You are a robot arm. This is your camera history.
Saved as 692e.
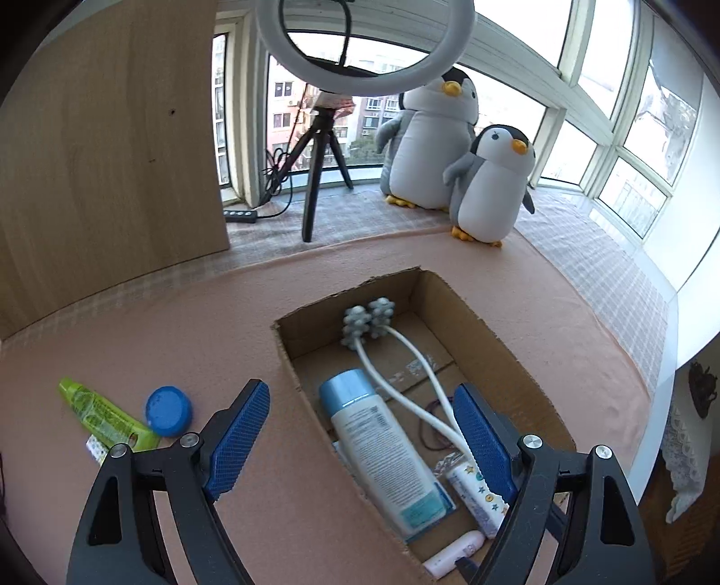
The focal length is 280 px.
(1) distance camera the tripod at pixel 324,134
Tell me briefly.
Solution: Roughly 34.0 cm from the viewpoint.
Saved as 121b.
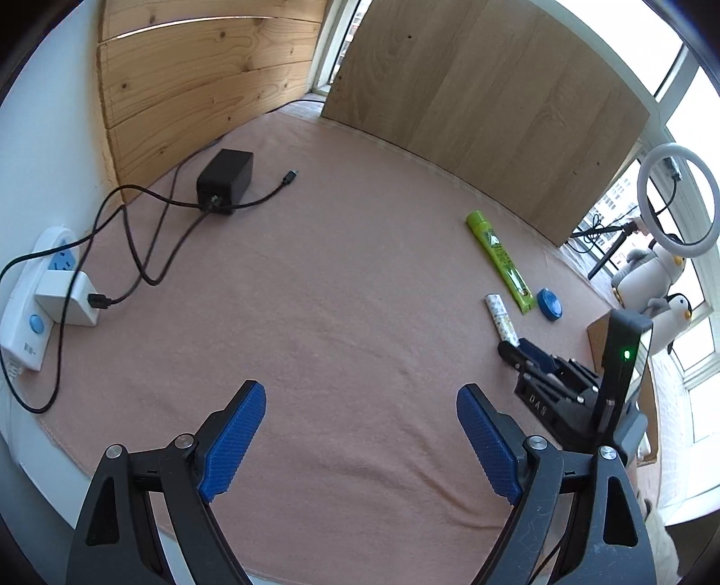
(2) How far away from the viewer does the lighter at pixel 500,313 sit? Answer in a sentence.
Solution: Its depth is about 27.8 cm.
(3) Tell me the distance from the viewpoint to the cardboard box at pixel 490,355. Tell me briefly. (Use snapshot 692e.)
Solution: Depth: 24.0 cm.
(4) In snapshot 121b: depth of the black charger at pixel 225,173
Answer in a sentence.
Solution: It's 20.8 cm away.
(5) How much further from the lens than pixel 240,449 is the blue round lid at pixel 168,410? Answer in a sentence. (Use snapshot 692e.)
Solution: The gap is 11.4 cm.
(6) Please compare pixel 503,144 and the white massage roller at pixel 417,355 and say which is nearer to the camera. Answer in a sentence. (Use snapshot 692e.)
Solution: The white massage roller at pixel 417,355 is nearer the lens.
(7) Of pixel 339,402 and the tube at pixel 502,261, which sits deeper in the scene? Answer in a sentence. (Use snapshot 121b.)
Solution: The tube at pixel 502,261 is farther.
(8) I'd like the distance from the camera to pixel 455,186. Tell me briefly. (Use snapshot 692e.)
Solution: About 42.2 cm from the camera.
